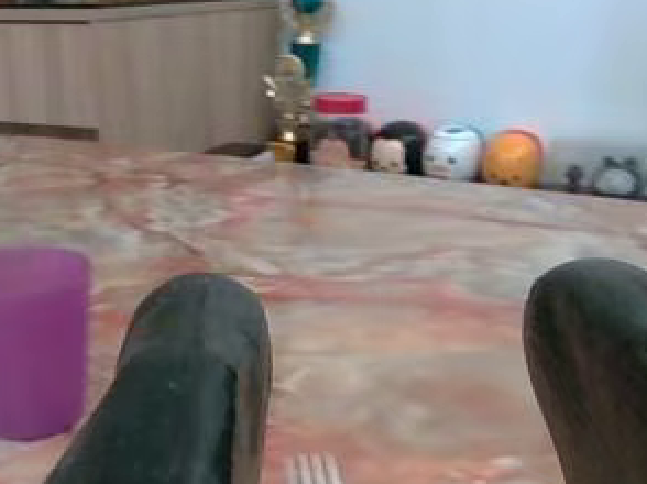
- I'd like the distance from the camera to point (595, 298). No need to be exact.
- Depth: 9 centimetres.
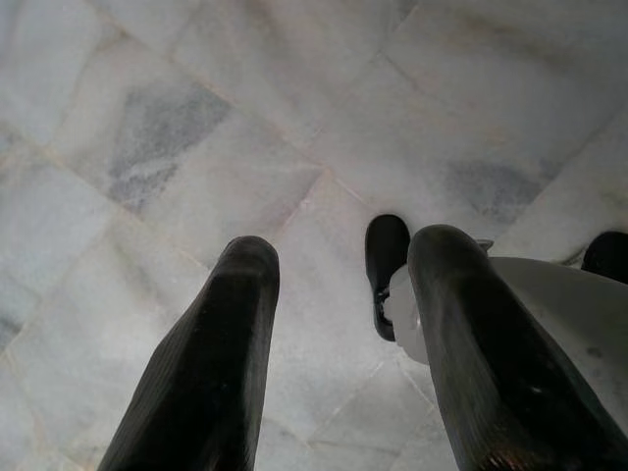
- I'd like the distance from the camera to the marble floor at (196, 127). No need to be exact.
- Depth: 66 centimetres.
